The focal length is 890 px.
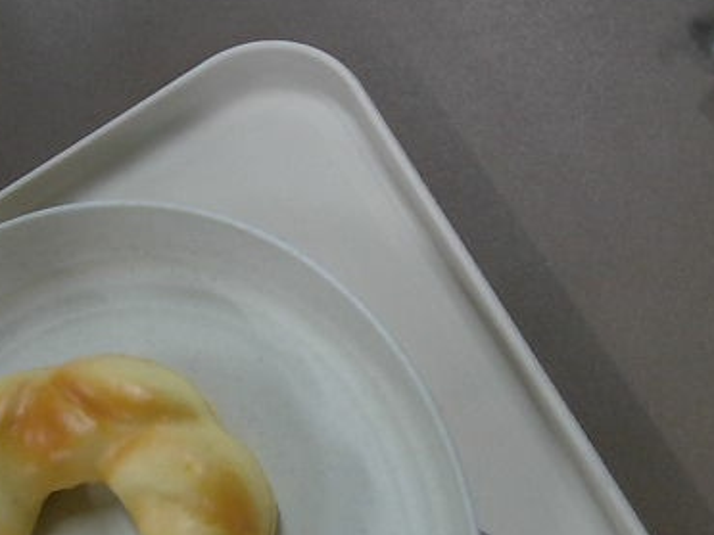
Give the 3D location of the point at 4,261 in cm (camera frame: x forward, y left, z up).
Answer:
(24.9, 10.1, 0.2)

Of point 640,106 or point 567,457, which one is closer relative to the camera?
point 567,457

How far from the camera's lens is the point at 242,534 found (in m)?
0.205

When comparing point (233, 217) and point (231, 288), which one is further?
point (233, 217)

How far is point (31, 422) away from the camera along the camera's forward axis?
21.6cm

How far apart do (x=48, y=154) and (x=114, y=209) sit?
2.42 inches

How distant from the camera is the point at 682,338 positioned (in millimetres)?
232

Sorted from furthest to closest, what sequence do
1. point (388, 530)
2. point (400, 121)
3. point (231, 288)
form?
point (400, 121)
point (231, 288)
point (388, 530)

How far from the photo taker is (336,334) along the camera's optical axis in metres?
0.229

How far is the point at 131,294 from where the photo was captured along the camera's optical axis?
0.251 m

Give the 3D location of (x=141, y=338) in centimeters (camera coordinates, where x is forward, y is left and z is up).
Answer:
(24.9, 6.1, -2.0)

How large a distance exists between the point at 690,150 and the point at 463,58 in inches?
2.71

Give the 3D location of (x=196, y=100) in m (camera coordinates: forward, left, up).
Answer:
(0.275, 0.050, 0.052)

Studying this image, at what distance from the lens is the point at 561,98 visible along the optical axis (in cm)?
25.5

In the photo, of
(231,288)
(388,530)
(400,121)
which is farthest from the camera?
(400,121)

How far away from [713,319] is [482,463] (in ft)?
0.228

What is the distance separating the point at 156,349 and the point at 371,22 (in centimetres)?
11.9

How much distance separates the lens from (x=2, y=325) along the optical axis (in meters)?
0.255

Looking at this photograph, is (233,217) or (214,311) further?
(233,217)

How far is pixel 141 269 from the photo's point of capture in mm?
249

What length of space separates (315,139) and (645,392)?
0.116m

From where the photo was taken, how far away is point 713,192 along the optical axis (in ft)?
0.787

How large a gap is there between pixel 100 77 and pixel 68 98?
0.013 meters
